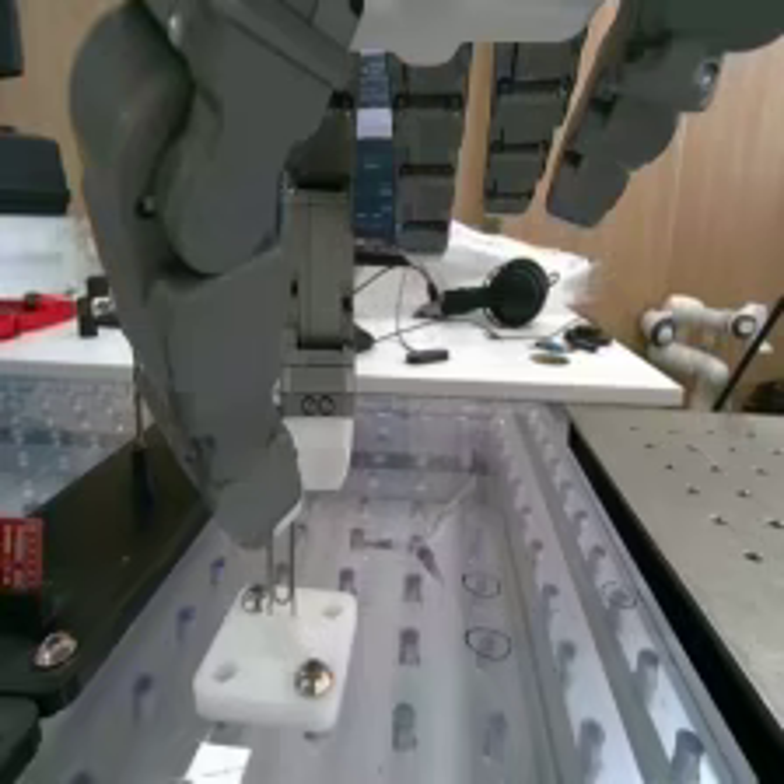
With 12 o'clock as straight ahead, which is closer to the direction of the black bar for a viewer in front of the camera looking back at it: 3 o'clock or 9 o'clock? 3 o'clock
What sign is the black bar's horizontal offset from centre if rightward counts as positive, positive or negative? negative
